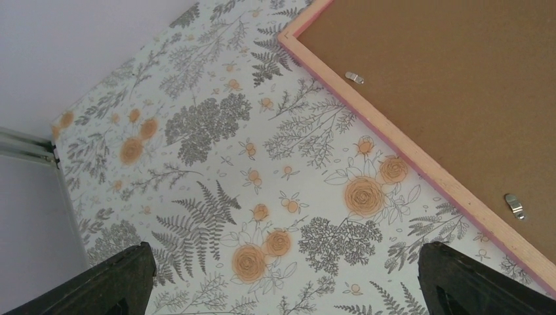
Aiming the tool tip at the brown backing without moving forward requires 18 centimeters to the right and 4 centimeters up.
To be level with the brown backing, the gripper must still advance 25 centimeters.
With respect to the fingers, the small metal clip at (514, 203) is located on the right.
Along where the gripper points, the separation between its tips and the small metal clip at (514, 203) is 14 centimeters.
